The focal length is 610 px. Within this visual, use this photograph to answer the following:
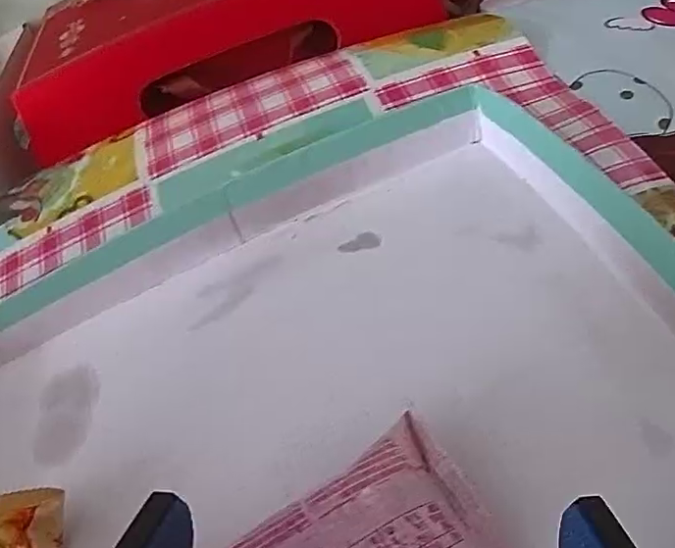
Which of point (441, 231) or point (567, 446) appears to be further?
point (441, 231)

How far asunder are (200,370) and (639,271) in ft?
0.545

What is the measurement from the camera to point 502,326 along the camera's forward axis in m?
0.204

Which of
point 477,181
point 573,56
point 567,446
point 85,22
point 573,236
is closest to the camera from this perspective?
point 567,446

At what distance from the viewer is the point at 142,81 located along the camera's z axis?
0.418 meters

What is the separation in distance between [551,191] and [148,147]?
218 millimetres

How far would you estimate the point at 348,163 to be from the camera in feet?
0.870

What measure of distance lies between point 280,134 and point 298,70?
0.063 metres

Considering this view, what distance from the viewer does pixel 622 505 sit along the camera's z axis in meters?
0.152

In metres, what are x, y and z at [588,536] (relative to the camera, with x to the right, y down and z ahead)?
(0.043, 0.044, 0.089)

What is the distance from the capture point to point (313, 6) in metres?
0.422

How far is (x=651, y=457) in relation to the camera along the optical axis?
158 mm

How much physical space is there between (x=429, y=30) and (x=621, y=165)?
15.2 cm

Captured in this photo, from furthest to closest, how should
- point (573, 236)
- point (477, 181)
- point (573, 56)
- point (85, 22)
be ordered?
point (85, 22), point (573, 56), point (477, 181), point (573, 236)

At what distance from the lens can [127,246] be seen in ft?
0.829

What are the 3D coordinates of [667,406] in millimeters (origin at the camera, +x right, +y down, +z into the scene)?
(104, 40, 167)

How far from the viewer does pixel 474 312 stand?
212 millimetres

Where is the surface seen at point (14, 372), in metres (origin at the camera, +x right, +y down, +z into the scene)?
(-0.154, 0.043, 0.254)

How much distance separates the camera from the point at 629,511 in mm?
150

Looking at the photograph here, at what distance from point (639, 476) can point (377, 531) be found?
0.273 ft

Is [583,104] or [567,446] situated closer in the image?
[567,446]

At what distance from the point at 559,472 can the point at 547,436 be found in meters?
0.012

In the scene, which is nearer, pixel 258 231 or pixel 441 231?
pixel 441 231
